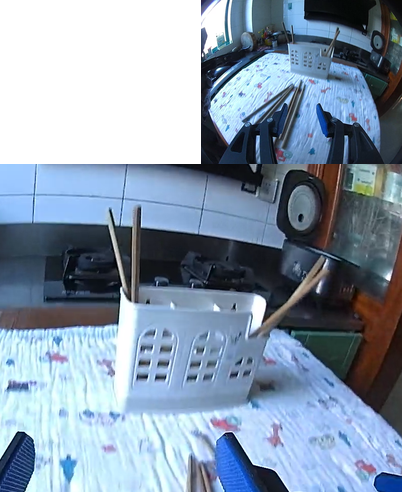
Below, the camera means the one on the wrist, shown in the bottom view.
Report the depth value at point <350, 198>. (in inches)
48.7 inches or so.
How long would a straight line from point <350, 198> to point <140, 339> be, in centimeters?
Roughly 132.2 centimeters.
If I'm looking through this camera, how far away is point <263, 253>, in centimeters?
Point <263, 253> sits about 142.7 centimeters away.
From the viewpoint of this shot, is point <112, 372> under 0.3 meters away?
No
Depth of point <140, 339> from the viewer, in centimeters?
I'd estimate 33.8 centimeters.
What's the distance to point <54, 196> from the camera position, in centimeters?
Close to 97.8 centimeters.
